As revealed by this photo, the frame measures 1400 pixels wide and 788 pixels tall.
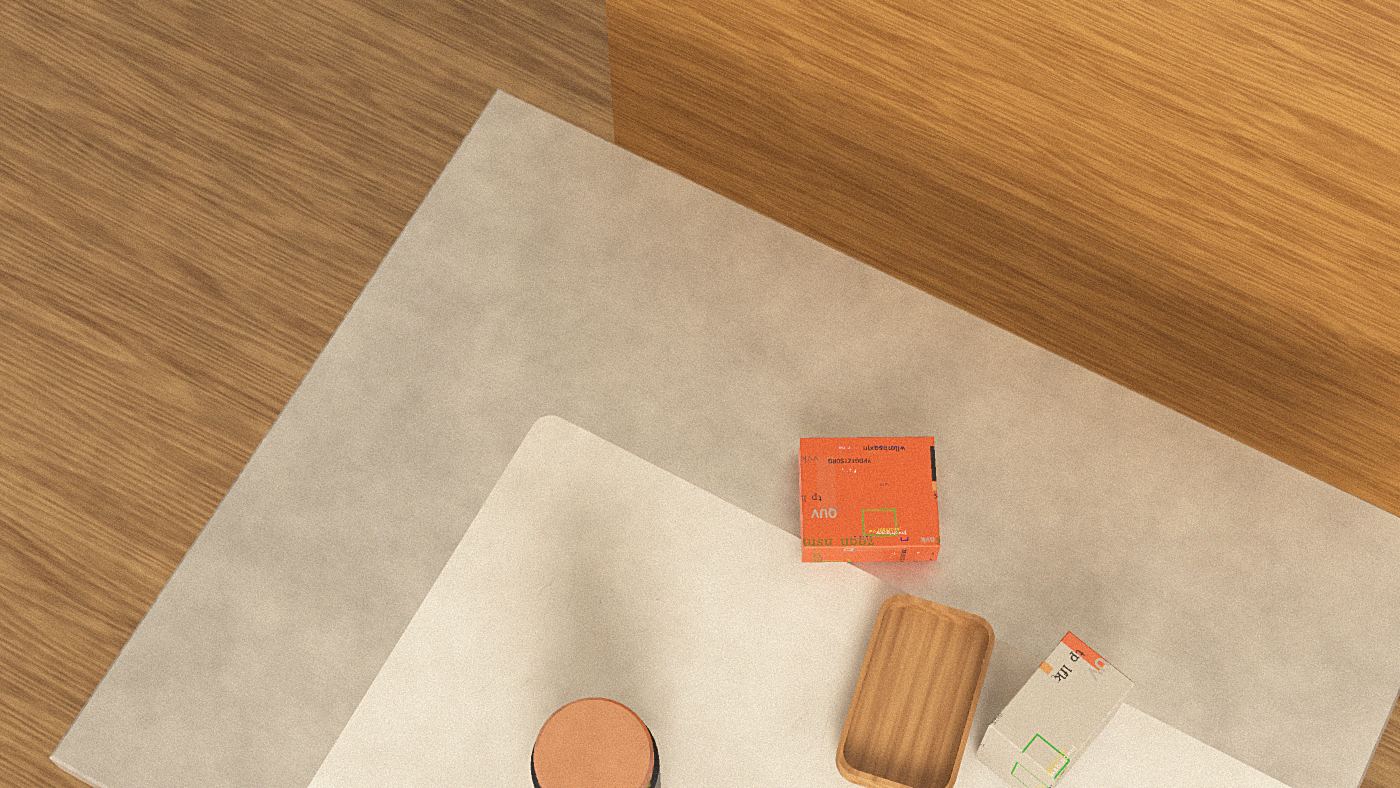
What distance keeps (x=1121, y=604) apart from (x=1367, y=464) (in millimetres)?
427

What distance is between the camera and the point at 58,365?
7.926 ft

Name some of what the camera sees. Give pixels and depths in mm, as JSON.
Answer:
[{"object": "box", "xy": [868, 499], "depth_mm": 1413}]

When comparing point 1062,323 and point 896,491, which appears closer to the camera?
point 896,491

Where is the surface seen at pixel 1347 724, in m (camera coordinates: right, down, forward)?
(0.398, 0.203, 1.384)

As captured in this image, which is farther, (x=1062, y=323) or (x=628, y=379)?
(x=1062, y=323)

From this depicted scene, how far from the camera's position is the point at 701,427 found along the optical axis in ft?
4.801

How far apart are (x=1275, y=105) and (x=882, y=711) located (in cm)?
45.4

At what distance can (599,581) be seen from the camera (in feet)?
4.660

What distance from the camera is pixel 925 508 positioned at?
1.411 m

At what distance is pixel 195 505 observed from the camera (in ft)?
7.715

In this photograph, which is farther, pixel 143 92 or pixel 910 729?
pixel 143 92

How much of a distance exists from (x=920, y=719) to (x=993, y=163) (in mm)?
462

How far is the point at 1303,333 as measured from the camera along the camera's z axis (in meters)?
1.634

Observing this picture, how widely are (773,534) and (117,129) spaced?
53.57 inches

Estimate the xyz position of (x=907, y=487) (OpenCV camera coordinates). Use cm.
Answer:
(13.0, 5.9, 141.6)

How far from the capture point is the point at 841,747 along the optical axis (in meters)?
1.358

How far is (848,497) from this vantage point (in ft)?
4.637
